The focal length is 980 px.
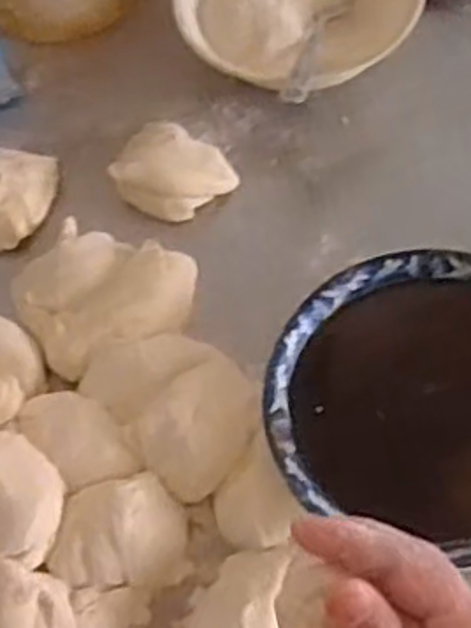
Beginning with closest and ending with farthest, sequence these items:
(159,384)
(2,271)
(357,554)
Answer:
(357,554)
(159,384)
(2,271)

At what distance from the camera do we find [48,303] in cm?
59.6

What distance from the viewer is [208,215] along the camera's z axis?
65.3 cm

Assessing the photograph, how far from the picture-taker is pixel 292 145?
0.667 m

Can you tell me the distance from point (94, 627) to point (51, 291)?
0.201 meters

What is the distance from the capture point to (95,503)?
1.684 ft

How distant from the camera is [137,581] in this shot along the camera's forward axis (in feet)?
1.706

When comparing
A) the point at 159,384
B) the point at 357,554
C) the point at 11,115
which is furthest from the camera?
the point at 11,115

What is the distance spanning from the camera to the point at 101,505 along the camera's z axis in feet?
1.677

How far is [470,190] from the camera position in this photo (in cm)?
62.5

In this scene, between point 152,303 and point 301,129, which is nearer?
point 152,303

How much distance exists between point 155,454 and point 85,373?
0.076 meters

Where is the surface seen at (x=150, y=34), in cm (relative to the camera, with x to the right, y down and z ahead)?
(-6.4, -21.1, 73.8)

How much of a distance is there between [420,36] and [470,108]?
0.069 metres

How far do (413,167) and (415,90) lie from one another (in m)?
0.063

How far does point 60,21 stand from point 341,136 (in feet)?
0.745

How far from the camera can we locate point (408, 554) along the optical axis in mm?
342

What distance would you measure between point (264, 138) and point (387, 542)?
0.386 metres

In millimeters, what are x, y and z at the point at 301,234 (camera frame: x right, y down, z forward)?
(43, -52, 636)

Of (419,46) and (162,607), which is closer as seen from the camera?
(162,607)

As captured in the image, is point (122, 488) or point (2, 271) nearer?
point (122, 488)

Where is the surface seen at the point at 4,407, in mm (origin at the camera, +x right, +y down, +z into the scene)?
(-130, 52, 561)

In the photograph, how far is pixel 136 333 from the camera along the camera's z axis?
56.8 cm
